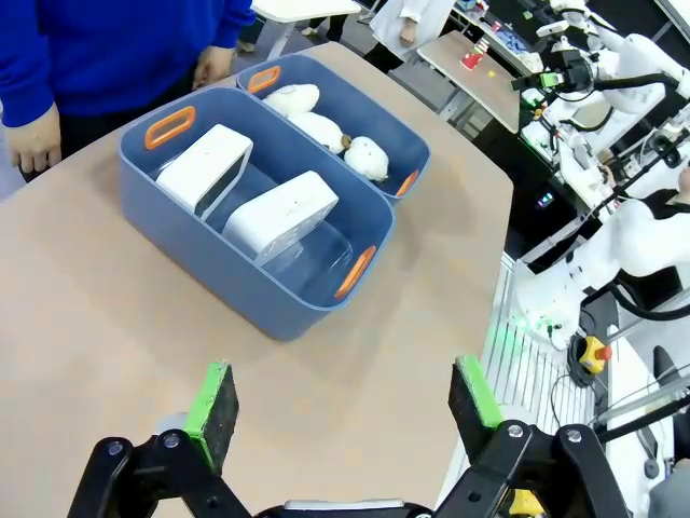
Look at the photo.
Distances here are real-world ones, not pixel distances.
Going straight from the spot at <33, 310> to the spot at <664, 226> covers 38.3 inches.
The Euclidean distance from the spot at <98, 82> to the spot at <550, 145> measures 72.5 inches.
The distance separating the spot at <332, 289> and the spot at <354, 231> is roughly 3.5 inches.
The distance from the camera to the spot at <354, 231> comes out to 19.9 inches.
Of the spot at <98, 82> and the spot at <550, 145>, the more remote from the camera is the spot at <550, 145>.
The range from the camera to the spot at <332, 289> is 18.2 inches.
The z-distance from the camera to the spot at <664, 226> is 22.8 inches.
